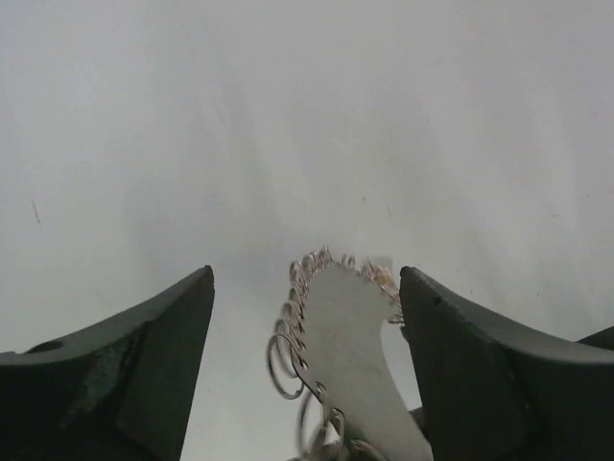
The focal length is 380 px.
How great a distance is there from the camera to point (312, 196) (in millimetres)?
416

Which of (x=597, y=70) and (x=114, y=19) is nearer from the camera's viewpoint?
(x=114, y=19)

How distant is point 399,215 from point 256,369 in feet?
0.762

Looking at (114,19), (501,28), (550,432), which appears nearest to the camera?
(550,432)

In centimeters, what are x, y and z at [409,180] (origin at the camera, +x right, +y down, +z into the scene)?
(11.7, -6.3, 44.4)

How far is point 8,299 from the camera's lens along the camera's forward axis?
0.344 metres

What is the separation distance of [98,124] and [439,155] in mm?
380

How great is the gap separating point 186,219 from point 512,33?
18.98 inches

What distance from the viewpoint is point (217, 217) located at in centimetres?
39.2

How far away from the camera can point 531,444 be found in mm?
67

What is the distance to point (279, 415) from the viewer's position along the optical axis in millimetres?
389

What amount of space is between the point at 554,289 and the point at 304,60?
421 millimetres

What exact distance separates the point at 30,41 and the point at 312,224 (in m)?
0.334

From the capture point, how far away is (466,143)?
1.525ft

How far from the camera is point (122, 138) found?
378 mm

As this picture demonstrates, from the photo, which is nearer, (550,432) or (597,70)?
(550,432)

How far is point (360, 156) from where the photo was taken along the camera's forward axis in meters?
0.432

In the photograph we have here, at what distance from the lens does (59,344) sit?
7.6 cm

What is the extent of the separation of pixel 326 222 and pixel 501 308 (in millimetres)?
243

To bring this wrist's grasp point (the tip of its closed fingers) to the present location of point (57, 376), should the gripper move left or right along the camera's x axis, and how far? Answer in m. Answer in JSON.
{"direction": "left", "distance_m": 0.038}

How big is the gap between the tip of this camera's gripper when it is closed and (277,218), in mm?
261

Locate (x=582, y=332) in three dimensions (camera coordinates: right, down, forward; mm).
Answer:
(353, 128, 481)

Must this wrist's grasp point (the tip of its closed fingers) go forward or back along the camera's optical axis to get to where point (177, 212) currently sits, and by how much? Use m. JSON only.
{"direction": "forward", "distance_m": 0.234}

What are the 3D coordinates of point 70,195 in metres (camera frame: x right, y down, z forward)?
(-0.234, -0.037, 0.363)

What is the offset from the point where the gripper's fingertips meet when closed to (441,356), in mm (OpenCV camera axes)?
(39, 17, -45)

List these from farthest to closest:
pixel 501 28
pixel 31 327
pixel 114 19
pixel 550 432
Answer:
pixel 501 28 → pixel 114 19 → pixel 31 327 → pixel 550 432

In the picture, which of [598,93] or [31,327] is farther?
[598,93]
